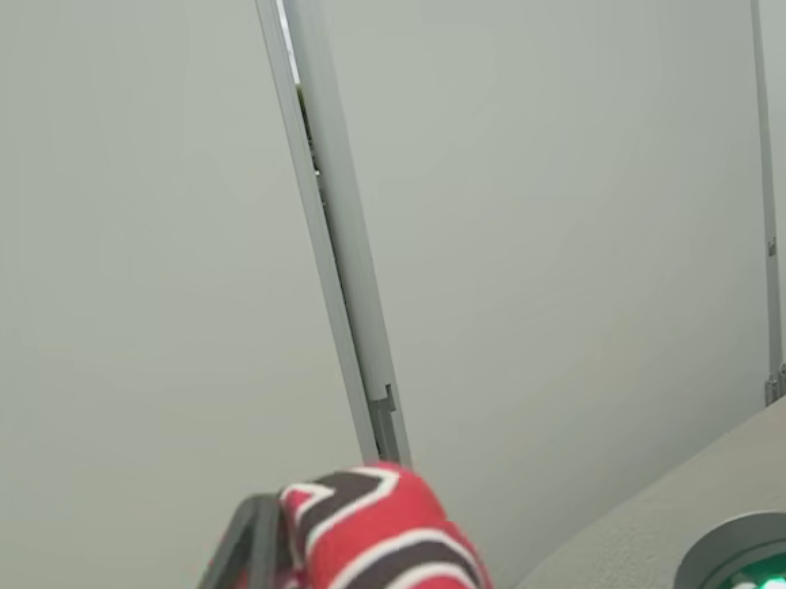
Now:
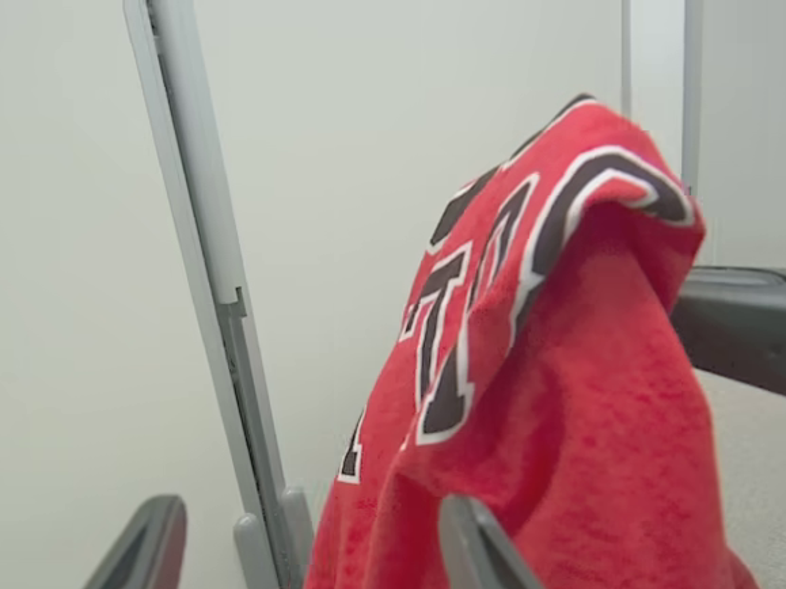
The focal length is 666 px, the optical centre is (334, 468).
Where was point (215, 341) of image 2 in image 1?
[370, 430]
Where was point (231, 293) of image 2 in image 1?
[381, 390]
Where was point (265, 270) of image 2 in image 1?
[416, 364]
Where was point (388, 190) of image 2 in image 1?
[531, 280]
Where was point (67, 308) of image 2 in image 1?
[246, 409]
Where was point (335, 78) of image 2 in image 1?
[482, 185]
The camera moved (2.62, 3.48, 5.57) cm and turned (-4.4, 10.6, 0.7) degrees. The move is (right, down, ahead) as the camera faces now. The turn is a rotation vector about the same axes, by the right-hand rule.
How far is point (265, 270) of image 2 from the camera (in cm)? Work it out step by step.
Match in image 1: (416, 364)
Lens distortion: small
With the camera's turn undone = (416, 364) rotated by (4.4, -10.6, -0.7) degrees = (291, 311)
Disparity in y = 311 − 270 = 41 px
Pixels from centre = 311 − 468 = -157 px
Depth = (focal length × move down − pixels from centre × move ahead) / disparity = (666 × 3.48 − (-157) × 5.57) / 41 = (2317.68 − (-874.49)) / 41 = 3192.17 / 41 = 77.9 cm
